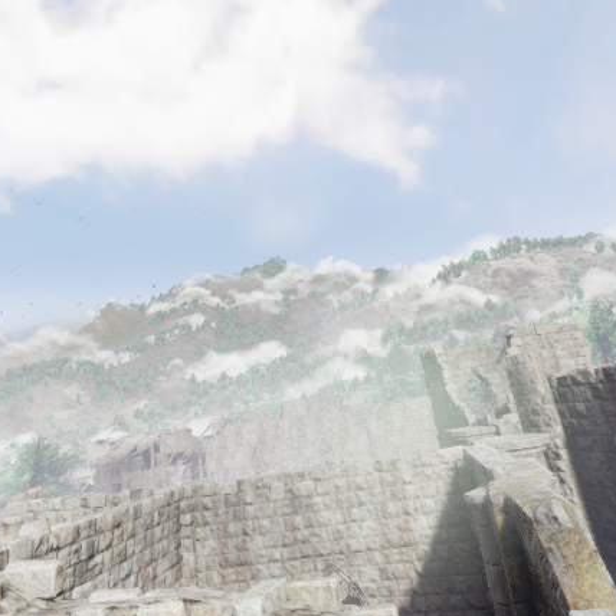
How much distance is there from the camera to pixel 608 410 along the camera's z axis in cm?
1341

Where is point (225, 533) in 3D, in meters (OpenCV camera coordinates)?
(-2.58, 6.98, 15.12)

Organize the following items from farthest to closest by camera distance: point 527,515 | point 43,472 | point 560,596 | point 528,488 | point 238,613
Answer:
point 43,472
point 528,488
point 527,515
point 560,596
point 238,613

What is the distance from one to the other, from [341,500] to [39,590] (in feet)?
31.3

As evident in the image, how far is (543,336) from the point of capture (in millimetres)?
22594

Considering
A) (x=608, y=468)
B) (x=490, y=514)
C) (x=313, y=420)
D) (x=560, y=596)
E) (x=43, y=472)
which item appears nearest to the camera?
(x=560, y=596)

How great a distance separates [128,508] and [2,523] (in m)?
6.79

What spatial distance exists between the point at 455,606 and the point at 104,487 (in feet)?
210

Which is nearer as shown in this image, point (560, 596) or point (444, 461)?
point (560, 596)

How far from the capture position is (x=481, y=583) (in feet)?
44.4

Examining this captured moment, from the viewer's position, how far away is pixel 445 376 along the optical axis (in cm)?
2523

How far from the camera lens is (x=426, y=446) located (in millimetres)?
49988

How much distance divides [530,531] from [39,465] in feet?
243

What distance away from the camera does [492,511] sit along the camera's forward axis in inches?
357

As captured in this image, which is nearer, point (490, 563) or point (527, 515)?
point (527, 515)

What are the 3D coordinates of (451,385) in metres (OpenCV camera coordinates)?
(7.65, 4.06, 25.03)

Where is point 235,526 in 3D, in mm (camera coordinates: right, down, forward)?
(-2264, 6764, 15106)

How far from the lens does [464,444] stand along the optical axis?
2153cm

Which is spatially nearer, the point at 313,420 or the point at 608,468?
the point at 608,468

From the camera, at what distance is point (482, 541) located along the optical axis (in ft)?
31.4

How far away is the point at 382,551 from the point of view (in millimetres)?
14203

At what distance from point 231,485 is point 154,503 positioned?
8.03ft

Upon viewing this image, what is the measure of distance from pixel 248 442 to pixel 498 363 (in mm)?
35791
